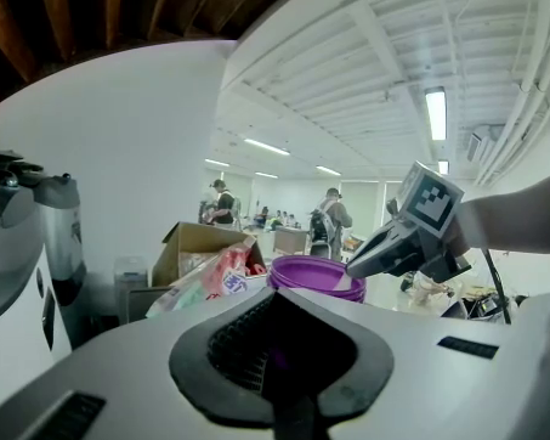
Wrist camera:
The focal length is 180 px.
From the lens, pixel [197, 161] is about 52.4 inches away.
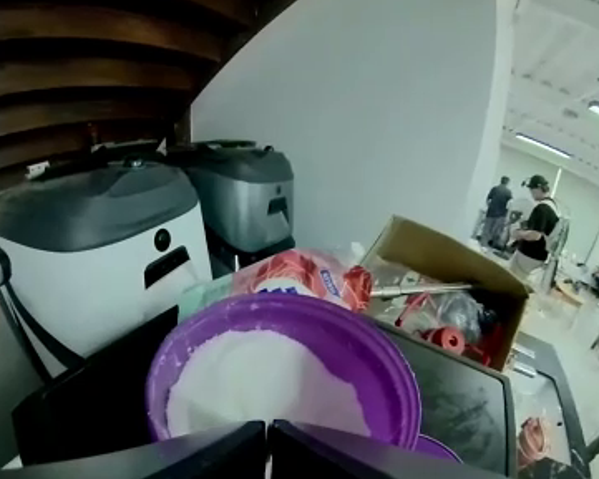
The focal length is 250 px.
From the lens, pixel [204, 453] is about 2.2 inches away.
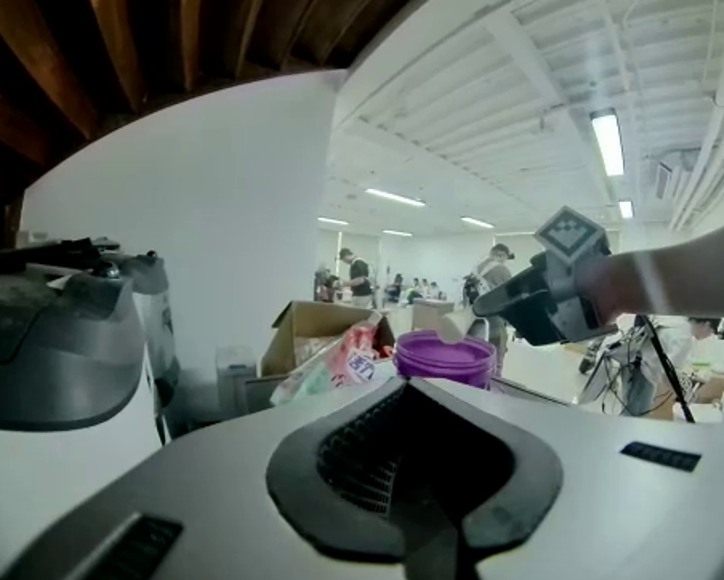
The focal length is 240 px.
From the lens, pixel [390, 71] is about 46.1 inches away.
